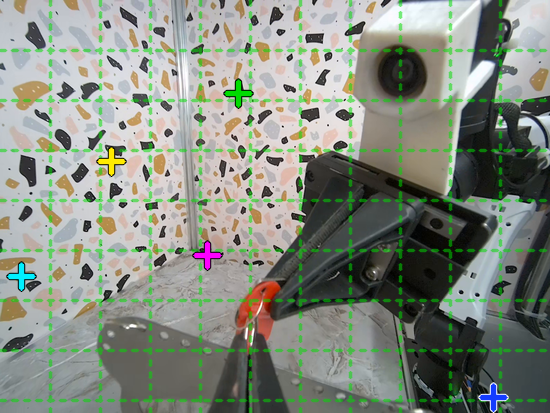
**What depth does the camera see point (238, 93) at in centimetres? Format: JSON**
{"answer_cm": 79.6}

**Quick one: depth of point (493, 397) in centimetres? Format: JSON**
{"answer_cm": 43.3}

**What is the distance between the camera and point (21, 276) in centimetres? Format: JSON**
{"answer_cm": 43.3}

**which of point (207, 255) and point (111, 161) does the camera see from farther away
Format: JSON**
{"answer": "point (207, 255)"}

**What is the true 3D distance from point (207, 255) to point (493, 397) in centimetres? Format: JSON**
{"answer_cm": 79.2}

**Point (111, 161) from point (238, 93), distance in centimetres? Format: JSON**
{"answer_cm": 45.0}

